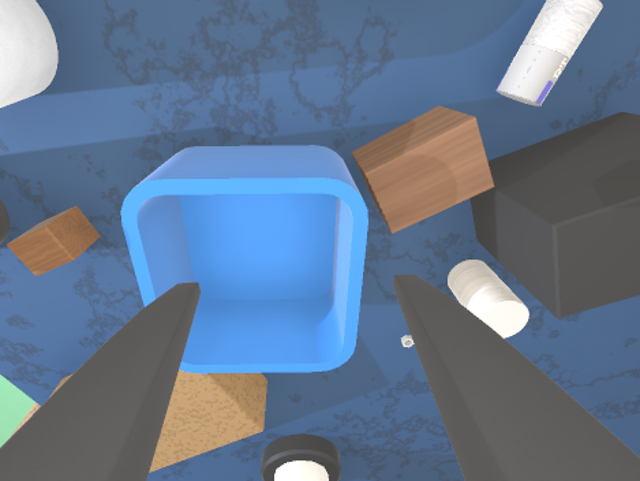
Operator: how much behind the block at (425, 167) is the bin at (254, 254)
(in cm)
Robot: ~7.0 centimeters
Operator: What's the camera's distance to the cylinder at (487, 297) (cm)?
Robot: ~24.3 centimeters
Operator: For the log: distance between the bin at (254, 254) and the cylinder at (487, 297) (cm)?
Robot: ~16.8 centimeters
Operator: Could you estimate how far the battery at (549, 45) is from the camera (cm)?
Robot: ~19.6 centimeters
Operator: how far behind the spot at (474, 81), depth-wise, is the spot at (234, 282) (cm)?
Robot: ~4.9 centimeters
Operator: Which one is deeper in the image, the spot at (598, 364) or the spot at (209, 286)?
Robot: the spot at (598, 364)
Operator: Can you measure the block at (425, 167) to the battery at (549, 45) (cm)?
Robot: ~9.0 centimeters
